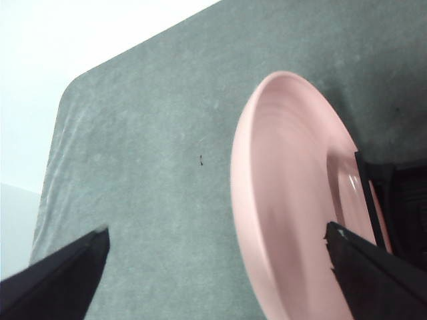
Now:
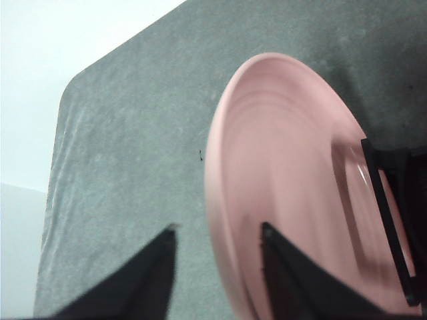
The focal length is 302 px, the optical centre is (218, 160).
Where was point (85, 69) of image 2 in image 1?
[87, 71]
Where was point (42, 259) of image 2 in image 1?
[33, 255]
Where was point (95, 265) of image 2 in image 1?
hidden
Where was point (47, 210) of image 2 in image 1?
[41, 206]
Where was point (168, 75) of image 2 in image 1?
[172, 82]
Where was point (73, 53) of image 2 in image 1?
[78, 54]
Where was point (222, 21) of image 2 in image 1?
[227, 37]
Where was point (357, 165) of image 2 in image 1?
[348, 176]
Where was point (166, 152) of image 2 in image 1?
[167, 155]
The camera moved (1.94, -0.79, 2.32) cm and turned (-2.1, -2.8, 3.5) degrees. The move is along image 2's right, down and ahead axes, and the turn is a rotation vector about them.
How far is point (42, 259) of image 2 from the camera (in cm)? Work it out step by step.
Match in image 1: (33, 255)
Lens distortion: small
Corrected for the turn = (33, 255) rotated by (2.1, 2.8, -3.5) degrees = (60, 251)
Parallax in x = 60 − 42 = 18 px
Pixels from centre = 60 − 218 = -158 px
Depth = (focal length × move right − pixels from centre × move ahead) / parallax = (302 × 1.94 − (-158) × 2.32) / 18 = (585.88 − (-366.56)) / 18 = 952.44 / 18 = 52.9 cm
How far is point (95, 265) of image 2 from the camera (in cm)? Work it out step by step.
Match in image 1: hidden, so can't triangulate
Depth ≈ 44.3 cm
